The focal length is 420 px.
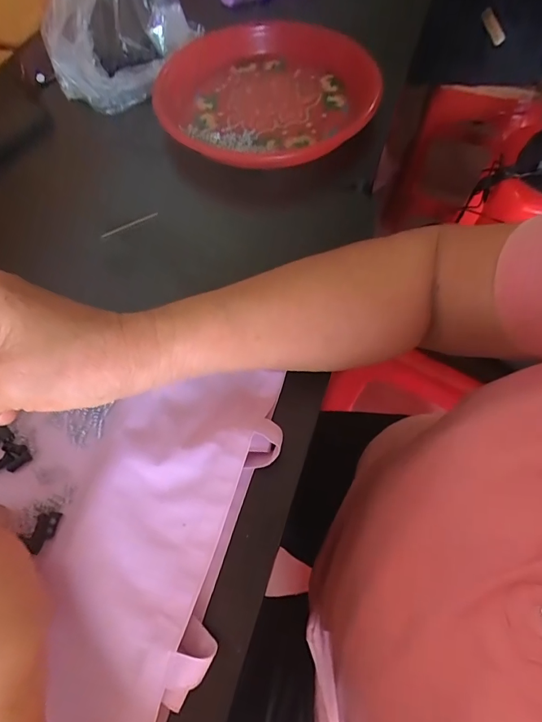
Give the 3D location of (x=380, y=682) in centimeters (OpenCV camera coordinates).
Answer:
(6.5, 19.1, 25.2)

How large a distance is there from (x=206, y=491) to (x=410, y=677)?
15.3 cm

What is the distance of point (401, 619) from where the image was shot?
250 millimetres

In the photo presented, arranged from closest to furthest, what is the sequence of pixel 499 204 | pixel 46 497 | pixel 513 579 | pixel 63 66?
pixel 513 579 < pixel 46 497 < pixel 63 66 < pixel 499 204

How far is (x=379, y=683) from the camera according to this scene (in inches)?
9.96

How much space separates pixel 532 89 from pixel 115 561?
120.9cm

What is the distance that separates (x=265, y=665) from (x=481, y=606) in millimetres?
378

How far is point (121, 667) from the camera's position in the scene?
0.233 metres

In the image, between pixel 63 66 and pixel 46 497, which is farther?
pixel 63 66

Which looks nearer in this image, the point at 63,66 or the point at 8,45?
the point at 63,66

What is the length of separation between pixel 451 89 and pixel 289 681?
111.3 centimetres

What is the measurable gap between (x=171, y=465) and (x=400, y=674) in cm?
18.0

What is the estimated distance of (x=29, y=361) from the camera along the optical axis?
0.636 ft

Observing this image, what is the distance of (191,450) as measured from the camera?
11.14 inches

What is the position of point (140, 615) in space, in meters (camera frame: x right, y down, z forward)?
(-0.074, 0.145, 0.242)

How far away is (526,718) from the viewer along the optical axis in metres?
0.174

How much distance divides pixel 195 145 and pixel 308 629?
1.542ft

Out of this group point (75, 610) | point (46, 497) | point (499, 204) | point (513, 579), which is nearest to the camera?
point (513, 579)

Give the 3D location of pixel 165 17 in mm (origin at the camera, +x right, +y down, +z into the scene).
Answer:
(-115, -373, 461)

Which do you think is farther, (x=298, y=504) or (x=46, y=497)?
(x=298, y=504)

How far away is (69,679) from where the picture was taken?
23.5cm

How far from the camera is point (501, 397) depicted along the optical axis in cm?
27.6

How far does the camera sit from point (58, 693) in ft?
0.767
